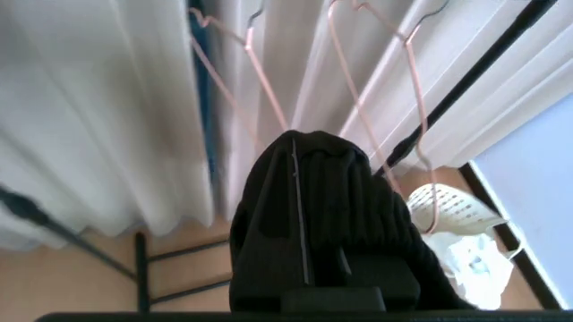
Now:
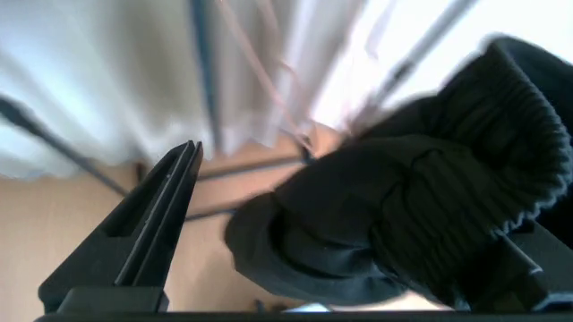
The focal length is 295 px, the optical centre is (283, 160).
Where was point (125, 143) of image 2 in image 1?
[126, 213]
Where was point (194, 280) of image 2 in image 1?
out of view
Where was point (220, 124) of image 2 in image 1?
[223, 192]
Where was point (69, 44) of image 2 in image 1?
[81, 127]
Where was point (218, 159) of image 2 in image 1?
[219, 225]
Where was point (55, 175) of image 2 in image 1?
[51, 247]
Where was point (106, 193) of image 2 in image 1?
[101, 268]
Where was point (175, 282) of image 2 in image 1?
out of view
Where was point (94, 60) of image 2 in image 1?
[104, 142]
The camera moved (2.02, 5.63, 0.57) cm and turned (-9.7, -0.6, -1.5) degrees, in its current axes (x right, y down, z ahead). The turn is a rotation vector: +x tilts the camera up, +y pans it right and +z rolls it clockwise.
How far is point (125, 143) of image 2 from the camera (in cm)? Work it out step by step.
Same point in image 1: (126, 213)
Lens distortion: small
Corrected for the turn = (126, 213) rotated by (9.7, 0.6, 1.5) degrees = (132, 158)
Parallax in y = 158 - 143 = 15 px
Pixels from centre = 158 - 160 = -2 px
Depth = (focal length × move down - pixels from centre × move ahead) / parallax = (295 × 5.63 - (-2) × 0.57) / 15 = (1660.85 - (-1.14)) / 15 = 1661.99 / 15 = 110.8 cm
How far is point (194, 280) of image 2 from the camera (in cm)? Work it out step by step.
Same point in image 1: out of view, so can't triangulate
Depth ≈ 112.8 cm
